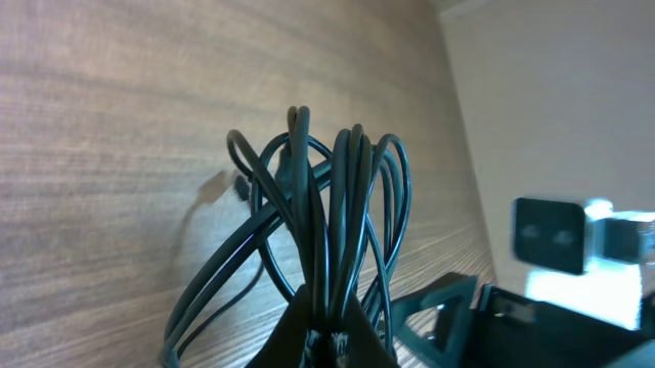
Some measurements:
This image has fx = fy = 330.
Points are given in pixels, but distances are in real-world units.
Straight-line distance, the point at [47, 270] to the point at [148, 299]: 2 inches.
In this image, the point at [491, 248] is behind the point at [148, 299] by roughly 22 inches.
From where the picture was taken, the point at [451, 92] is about 30 inches away.
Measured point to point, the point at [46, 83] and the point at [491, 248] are 32 inches apart.
